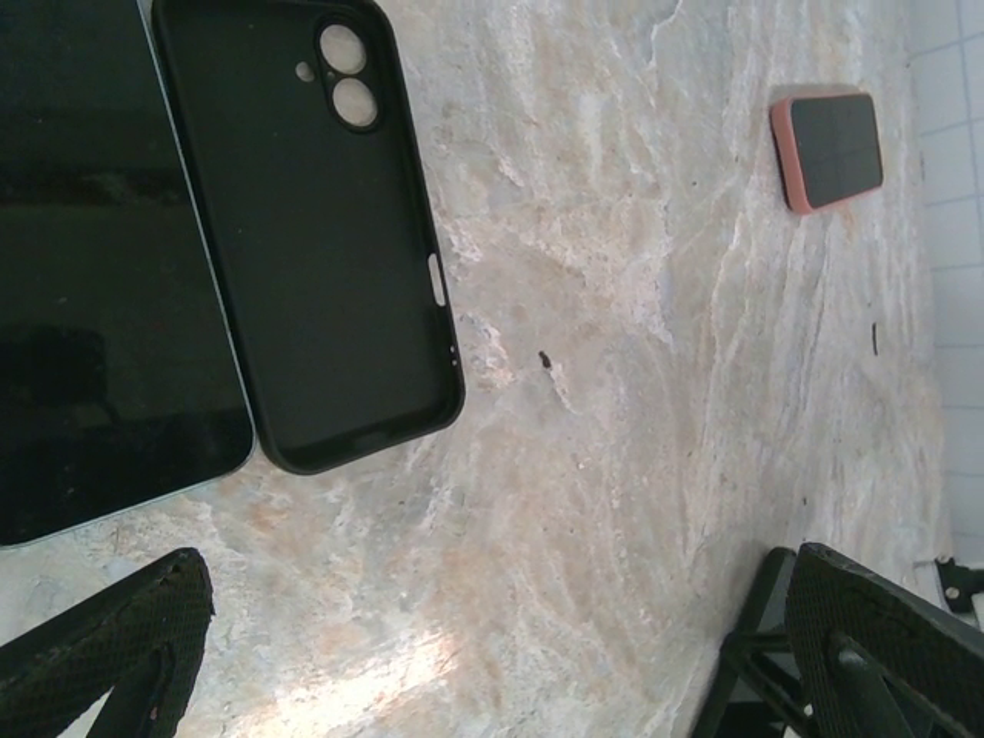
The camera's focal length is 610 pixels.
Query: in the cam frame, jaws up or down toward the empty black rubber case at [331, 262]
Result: Up
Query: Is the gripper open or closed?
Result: The gripper is open.
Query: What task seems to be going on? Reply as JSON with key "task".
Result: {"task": "unclear; possibly picking up or arranging items on a stone-patterned surface"}
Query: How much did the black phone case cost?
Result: Can't tell from the photo.
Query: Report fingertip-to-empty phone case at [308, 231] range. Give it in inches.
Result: 5.5 inches
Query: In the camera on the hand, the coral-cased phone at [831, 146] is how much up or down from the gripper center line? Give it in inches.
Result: Up 0.9 inches
